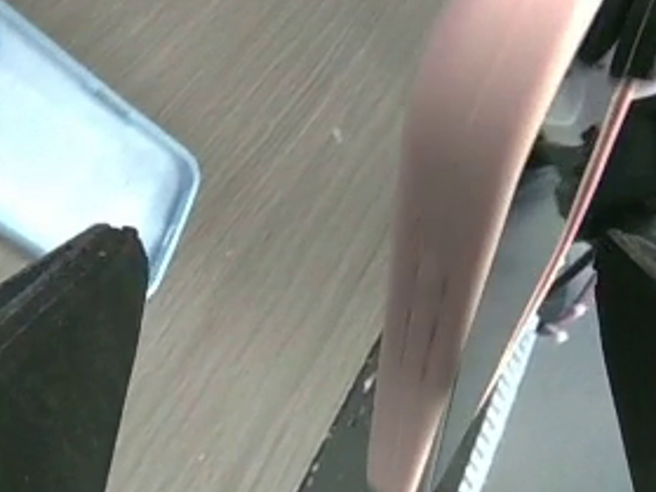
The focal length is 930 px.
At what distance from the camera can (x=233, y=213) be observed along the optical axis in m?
0.456

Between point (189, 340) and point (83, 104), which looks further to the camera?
point (189, 340)

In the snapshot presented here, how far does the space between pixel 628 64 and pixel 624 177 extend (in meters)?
0.447

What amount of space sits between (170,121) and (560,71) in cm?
37.1

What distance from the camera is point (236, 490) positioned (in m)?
0.437

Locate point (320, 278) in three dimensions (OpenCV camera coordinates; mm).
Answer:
(-3, 16, 498)

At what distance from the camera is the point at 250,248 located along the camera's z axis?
18.17 inches

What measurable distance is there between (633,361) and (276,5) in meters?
0.409

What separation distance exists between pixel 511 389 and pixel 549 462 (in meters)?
0.065

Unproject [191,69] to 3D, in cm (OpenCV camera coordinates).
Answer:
(-6.6, -8.6, 44.6)

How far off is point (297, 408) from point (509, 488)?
20.1 cm

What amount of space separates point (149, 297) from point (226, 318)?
0.174 feet

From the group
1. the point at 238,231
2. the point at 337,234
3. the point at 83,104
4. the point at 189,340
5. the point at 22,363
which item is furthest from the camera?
the point at 337,234

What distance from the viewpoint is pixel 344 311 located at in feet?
1.674

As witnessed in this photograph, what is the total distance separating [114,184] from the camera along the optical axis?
40.0 centimetres

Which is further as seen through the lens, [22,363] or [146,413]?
[146,413]

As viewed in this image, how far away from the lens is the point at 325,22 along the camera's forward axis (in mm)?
531

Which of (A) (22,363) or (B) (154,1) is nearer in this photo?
(A) (22,363)

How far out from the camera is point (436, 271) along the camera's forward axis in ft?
0.318

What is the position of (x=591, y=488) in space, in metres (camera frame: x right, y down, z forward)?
(0.193, 0.175, 0.687)

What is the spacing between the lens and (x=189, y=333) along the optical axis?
1.398 ft

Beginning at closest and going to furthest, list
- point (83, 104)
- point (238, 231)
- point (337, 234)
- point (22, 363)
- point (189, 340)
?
point (22, 363) → point (83, 104) → point (189, 340) → point (238, 231) → point (337, 234)

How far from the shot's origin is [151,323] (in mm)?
412
